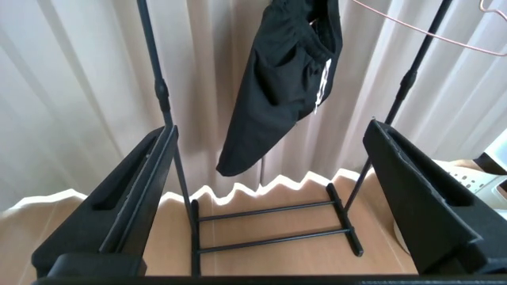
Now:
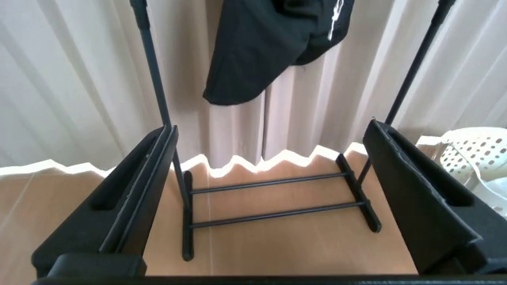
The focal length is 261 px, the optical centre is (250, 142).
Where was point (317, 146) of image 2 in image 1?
[308, 171]
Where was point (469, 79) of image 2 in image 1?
[441, 120]
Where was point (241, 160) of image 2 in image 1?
[242, 187]
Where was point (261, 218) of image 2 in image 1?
[259, 243]
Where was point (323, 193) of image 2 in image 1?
[314, 220]
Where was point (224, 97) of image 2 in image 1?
[230, 172]
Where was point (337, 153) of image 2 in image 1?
[326, 179]
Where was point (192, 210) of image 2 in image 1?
[199, 237]
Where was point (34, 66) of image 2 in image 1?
[66, 122]
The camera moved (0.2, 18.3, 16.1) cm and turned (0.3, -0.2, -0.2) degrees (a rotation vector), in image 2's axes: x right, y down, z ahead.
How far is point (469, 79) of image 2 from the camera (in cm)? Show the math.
Match in image 1: (441, 120)
Lens distortion: small
Corrected for the turn = (441, 120) rotated by (-0.3, 0.2, 0.2) degrees = (442, 122)
Disparity in y = 122 - 79 = 43 px
Pixels from centre = 122 - 142 = -20 px
Depth = (focal length * move down - pixels from centre * move ahead) / disparity = (261 * 18.3 - (-20) * 16.1) / 43 = (4776.3 - (-322)) / 43 = 5098.3 / 43 = 118.6 cm
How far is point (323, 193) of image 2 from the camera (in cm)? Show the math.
Match in image 1: (314, 220)
Lens distortion: small
Corrected for the turn = (314, 220) rotated by (-0.3, 0.2, 0.2) degrees = (315, 222)
Disparity in y = 222 - 193 = 29 px
Pixels from centre = 222 - 142 = 80 px
Depth = (focal length * move down - pixels from centre * move ahead) / disparity = (261 * 18.3 - 80 * 16.1) / 29 = (4776.3 - 1288) / 29 = 3488.3 / 29 = 120.3 cm
